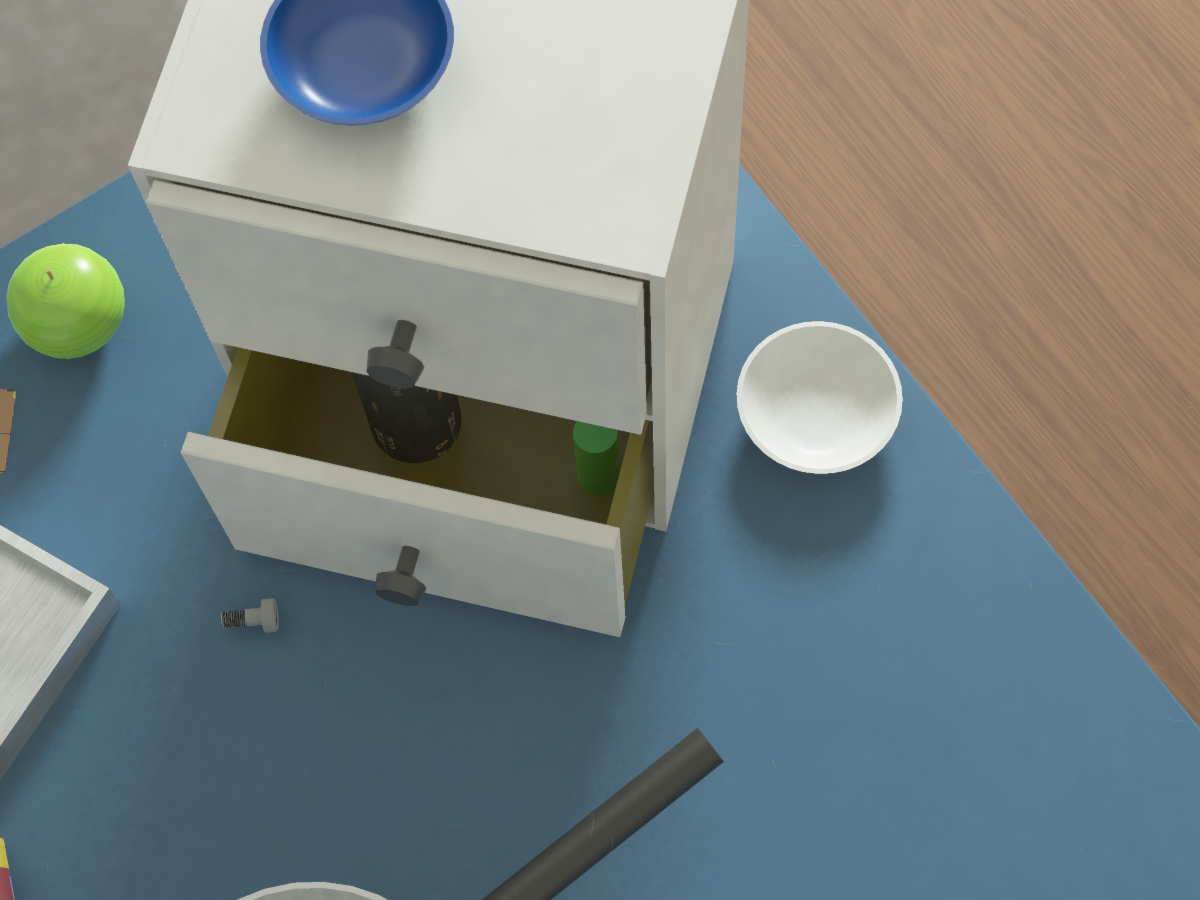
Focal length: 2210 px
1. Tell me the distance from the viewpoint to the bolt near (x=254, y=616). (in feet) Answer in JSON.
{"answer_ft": 4.1}
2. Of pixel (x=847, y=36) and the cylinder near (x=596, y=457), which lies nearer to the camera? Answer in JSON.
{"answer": "cylinder near (x=596, y=457)"}
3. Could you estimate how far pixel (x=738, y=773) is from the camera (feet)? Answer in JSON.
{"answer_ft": 4.0}
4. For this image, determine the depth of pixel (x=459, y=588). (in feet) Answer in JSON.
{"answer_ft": 4.0}
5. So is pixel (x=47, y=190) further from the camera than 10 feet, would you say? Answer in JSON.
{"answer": false}
